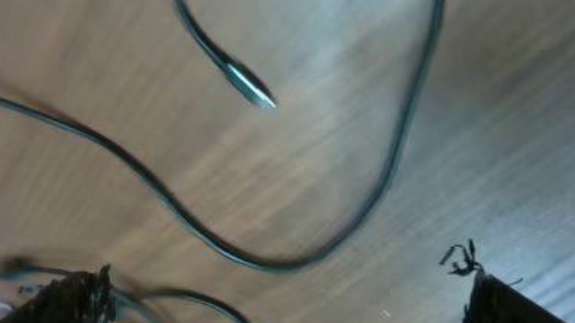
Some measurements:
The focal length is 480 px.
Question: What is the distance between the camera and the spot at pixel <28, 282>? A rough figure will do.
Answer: About 36 centimeters

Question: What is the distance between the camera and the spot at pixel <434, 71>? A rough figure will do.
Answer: About 22 centimeters

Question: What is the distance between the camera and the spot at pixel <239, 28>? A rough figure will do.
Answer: About 24 centimeters

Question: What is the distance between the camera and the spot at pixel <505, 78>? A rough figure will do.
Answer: About 22 centimeters

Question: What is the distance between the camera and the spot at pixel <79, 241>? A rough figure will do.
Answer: About 33 centimeters

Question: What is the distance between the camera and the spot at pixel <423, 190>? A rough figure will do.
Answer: About 25 centimeters

